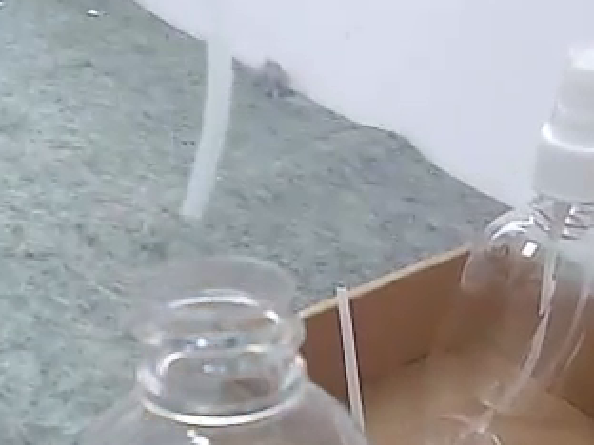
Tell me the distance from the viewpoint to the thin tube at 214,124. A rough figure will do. approx. 52 cm
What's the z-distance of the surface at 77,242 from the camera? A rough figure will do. approx. 38 cm
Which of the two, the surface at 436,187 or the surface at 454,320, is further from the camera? the surface at 436,187
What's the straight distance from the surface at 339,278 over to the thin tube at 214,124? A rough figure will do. approx. 16 cm
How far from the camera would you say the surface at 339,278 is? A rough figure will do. approx. 41 cm
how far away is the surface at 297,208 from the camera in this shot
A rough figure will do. approx. 46 cm
